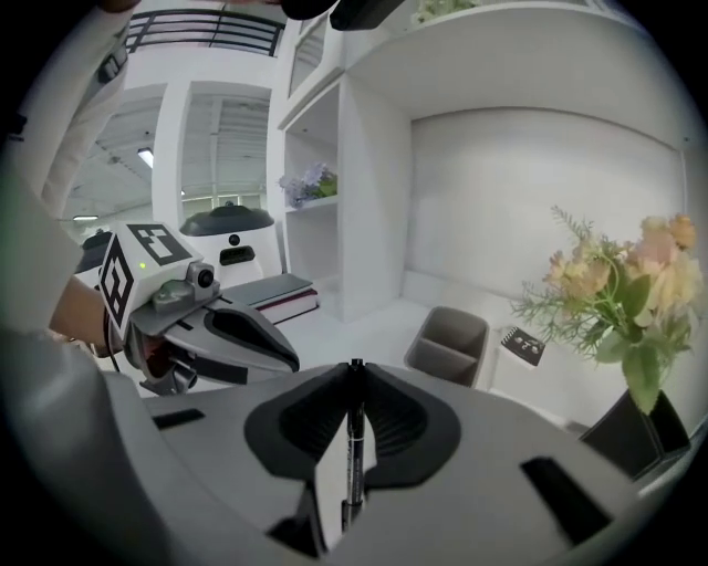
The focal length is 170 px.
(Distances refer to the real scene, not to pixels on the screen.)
Please estimate how far the spot at (397, 208) lies from the spot at (427, 287).
Answer: 22.4cm.
distance camera the spot at (427, 287)
Answer: 43.7cm.
how far is it the spot at (217, 248) to the spot at (397, 132)
Answer: 81.9cm.
What's the camera depth reading for the spot at (217, 248)?
Answer: 62.2cm.
